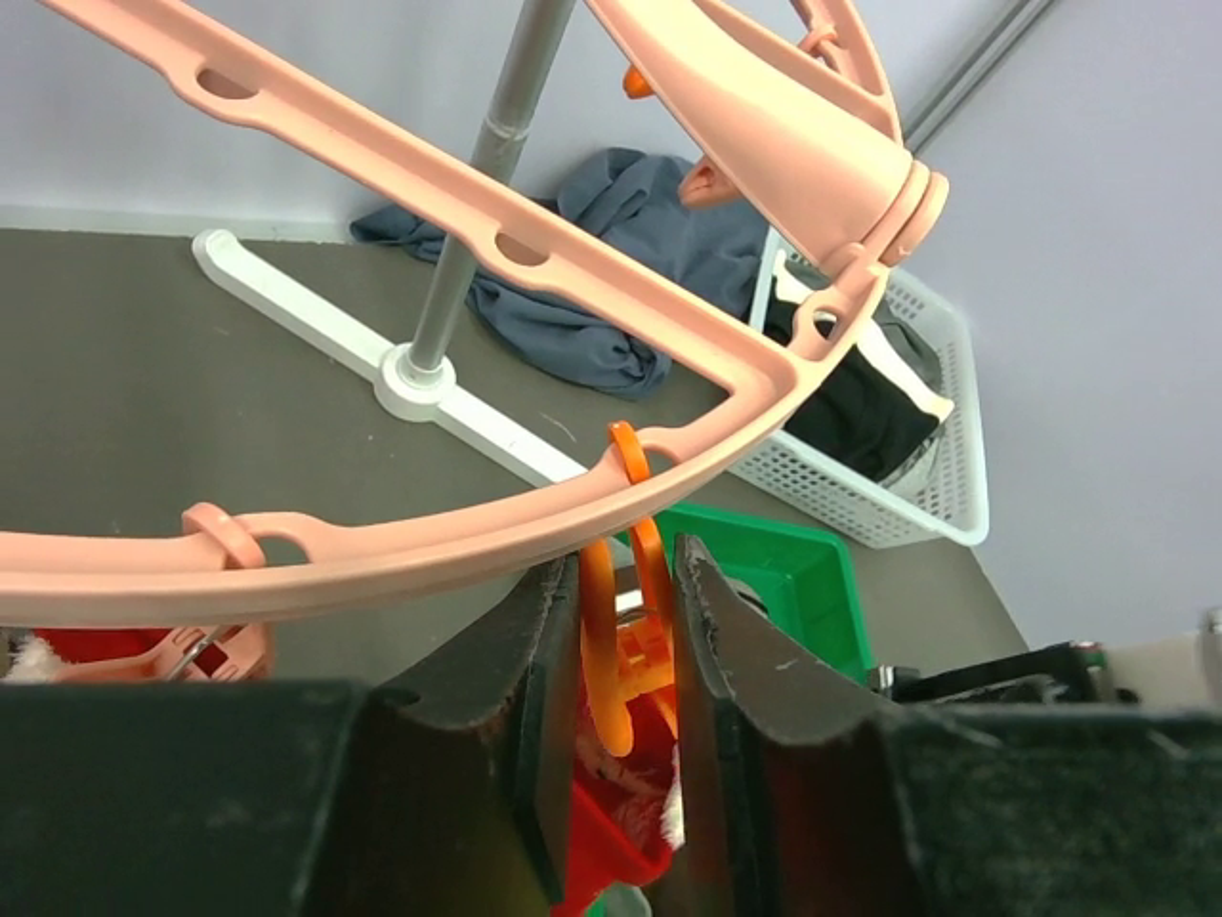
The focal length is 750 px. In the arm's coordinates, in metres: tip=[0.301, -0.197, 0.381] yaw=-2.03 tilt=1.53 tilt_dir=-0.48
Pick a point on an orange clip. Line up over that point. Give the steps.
Orange clip: at (631, 660)
Spot straight below the gripper: (625, 555)
Offset right in the picture ≈ -0.001 m
Offset up in the picture ≈ -0.024 m
Picture right, in the arm's axes = (cos(yaw), sin(yaw)) = (cos(-2.03), sin(-2.03)) = (-0.443, -0.896)
Picture up, in the arm's axes = (-sin(yaw), cos(yaw)) = (0.896, -0.443)
Move = offset right × picture right + offset up × picture up = -0.001 × (-0.443, -0.896) + (-0.024) × (0.896, -0.443) = (-0.021, 0.012) m
New position = tip + move = (0.301, -0.197) + (-0.021, 0.012) = (0.280, -0.185) m
Length of the move = √((-0.021)² + 0.012²) = 0.024 m
Lined up already (within 0.02 m)? 0.024 ≥ 0.02, so no
